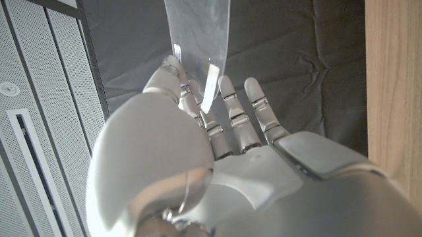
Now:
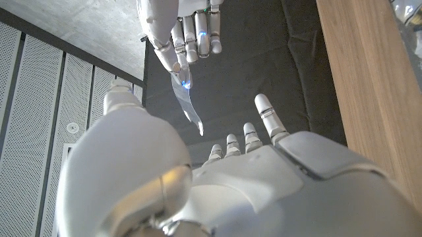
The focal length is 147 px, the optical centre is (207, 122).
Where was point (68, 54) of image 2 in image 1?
out of view
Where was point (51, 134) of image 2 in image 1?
out of view
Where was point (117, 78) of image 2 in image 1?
[47, 11]
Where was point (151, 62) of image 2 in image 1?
out of view
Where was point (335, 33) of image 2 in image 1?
out of view
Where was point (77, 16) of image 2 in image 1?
out of view
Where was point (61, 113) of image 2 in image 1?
out of view
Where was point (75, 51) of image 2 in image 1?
out of view
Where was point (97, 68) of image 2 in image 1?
out of view
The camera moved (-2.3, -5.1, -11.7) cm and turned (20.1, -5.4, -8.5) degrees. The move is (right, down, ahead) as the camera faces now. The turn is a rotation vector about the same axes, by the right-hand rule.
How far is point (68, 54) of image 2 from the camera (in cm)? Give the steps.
Same point in image 1: out of view, so can't triangulate
Depth by eye ≈ 110.1 cm
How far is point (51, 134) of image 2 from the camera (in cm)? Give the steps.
Same point in image 1: out of view, so can't triangulate
Depth by eye ≈ 95.8 cm
